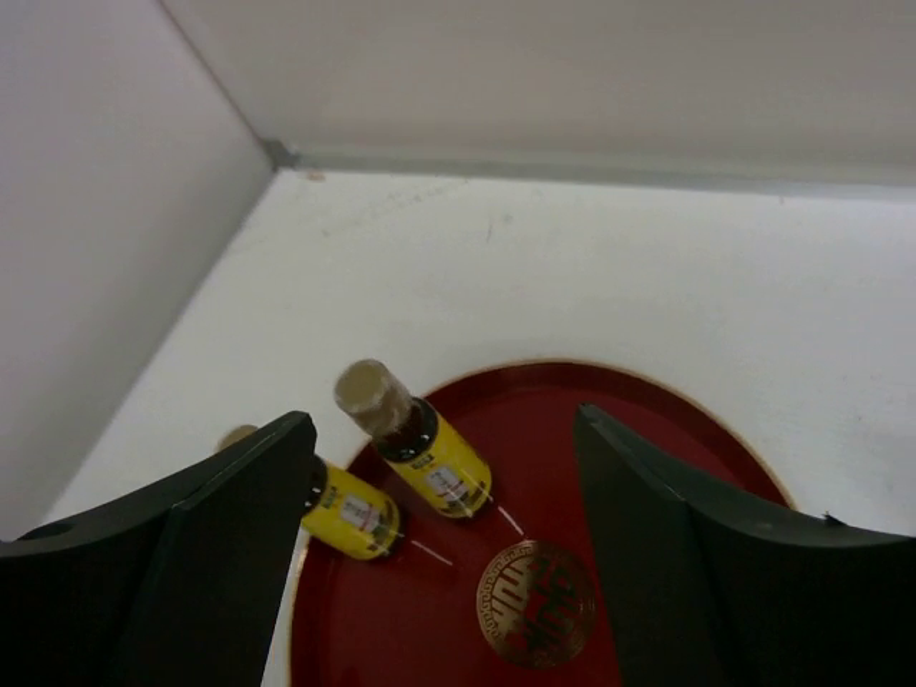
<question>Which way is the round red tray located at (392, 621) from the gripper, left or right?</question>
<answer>left</answer>
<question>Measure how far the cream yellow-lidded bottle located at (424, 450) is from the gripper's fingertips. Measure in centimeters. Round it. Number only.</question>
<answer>14</answer>
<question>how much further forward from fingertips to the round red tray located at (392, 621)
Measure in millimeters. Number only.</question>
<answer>13</answer>
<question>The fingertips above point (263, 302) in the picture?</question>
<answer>no</answer>
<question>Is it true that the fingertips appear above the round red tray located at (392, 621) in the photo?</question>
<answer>yes</answer>
